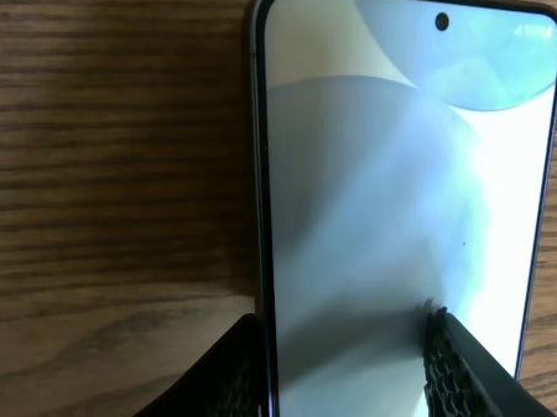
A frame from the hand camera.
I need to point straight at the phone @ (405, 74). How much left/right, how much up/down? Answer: 0.014 m to the right / 0.059 m up
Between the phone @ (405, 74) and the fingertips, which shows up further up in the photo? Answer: the phone @ (405, 74)
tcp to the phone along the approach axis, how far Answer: 0.011 m
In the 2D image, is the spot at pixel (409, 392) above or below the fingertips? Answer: below
